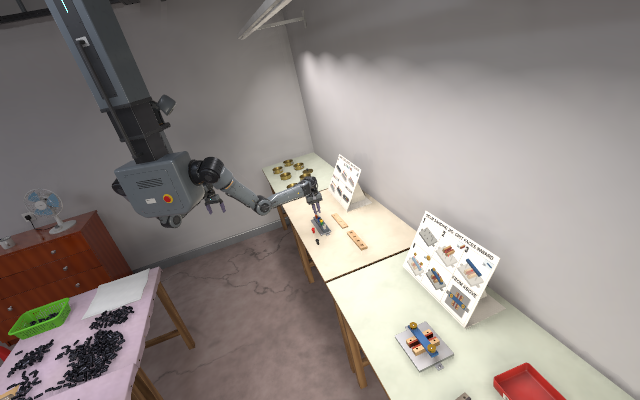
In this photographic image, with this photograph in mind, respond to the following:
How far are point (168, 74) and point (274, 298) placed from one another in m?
2.21

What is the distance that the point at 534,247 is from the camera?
3.453 feet

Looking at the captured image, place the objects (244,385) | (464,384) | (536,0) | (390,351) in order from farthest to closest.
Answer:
(244,385) → (390,351) → (464,384) → (536,0)

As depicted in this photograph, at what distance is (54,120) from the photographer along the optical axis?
2.68 metres

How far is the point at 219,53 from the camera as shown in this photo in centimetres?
289.2

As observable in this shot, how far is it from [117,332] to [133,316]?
0.11 m

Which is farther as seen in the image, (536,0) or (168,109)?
(168,109)

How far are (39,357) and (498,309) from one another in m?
2.14

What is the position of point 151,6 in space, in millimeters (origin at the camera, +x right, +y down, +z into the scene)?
(-1404, -1612, 2612)

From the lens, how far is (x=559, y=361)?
3.274ft

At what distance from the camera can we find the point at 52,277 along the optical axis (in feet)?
8.91

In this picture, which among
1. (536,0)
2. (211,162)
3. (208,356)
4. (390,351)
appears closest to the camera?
(536,0)

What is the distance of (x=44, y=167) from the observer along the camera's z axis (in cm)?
278.3

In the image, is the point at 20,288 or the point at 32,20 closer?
the point at 32,20

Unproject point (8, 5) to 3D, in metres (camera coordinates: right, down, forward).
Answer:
(-2.328, -1.454, 2.343)

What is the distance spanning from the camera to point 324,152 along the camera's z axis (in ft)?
10.30

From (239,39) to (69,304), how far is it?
8.119 ft

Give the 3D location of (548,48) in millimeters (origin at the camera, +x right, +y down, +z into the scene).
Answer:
(586, -388, 803)

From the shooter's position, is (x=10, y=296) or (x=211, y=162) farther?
(x=10, y=296)

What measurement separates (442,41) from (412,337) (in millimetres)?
1086

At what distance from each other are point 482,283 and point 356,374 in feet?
3.42

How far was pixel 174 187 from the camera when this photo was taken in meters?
1.45

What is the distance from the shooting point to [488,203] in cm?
119.0
